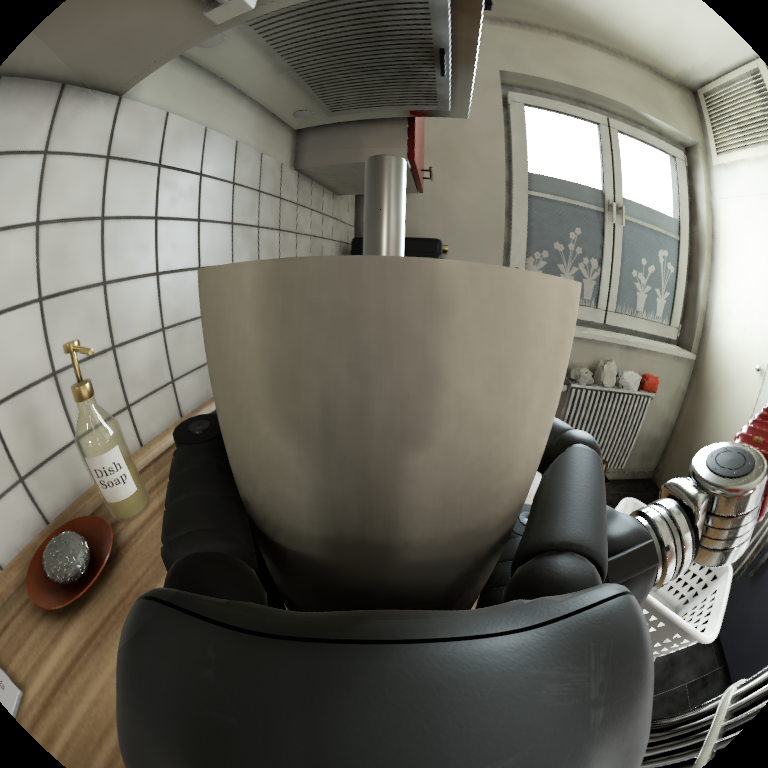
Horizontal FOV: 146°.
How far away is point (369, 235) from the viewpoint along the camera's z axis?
0.06 m

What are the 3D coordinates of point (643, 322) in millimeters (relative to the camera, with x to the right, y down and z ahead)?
(1558, -369, 1304)

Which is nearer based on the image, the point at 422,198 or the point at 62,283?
the point at 62,283

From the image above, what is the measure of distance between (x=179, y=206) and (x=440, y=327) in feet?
1.87

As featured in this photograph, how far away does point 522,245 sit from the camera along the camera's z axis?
4.366 ft

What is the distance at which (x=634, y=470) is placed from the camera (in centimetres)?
153.5

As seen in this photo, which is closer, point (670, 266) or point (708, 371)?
point (708, 371)

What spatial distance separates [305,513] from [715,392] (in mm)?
2163

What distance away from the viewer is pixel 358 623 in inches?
1.13

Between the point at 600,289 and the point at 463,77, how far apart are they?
140.7 centimetres

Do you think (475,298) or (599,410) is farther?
(599,410)

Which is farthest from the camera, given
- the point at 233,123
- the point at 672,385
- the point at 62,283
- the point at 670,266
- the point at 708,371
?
the point at 672,385

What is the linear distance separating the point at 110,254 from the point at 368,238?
44.5 cm

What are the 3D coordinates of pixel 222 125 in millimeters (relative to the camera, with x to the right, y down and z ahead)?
(-329, -527, 386)

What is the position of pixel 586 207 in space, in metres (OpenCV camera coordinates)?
(1.100, -0.958, 1.172)

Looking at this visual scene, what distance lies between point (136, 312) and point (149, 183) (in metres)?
0.21

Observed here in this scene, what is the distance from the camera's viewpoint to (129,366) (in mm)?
334

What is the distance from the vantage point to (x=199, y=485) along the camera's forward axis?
0.05 meters

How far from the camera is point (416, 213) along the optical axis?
1277 mm

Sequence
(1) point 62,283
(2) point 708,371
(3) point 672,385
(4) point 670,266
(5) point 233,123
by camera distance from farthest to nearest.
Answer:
(3) point 672,385
(4) point 670,266
(2) point 708,371
(5) point 233,123
(1) point 62,283

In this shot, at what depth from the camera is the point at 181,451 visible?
0.06 m

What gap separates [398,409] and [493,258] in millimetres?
1491

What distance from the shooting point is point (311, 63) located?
1.062 ft
